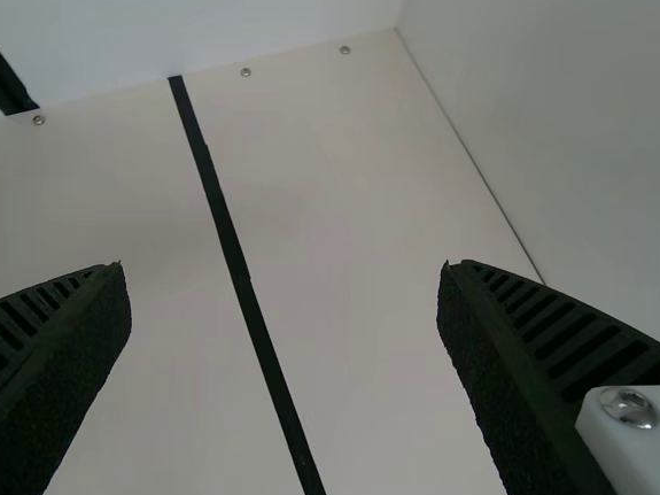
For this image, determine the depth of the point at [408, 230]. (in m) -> The point at [408, 230] sits about 0.514 metres away.
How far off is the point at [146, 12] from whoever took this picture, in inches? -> 18.9 inches.
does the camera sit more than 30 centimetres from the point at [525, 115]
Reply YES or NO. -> YES
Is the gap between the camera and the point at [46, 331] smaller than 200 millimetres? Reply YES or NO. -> YES
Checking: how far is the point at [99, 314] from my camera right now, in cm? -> 9.7 centimetres or so.
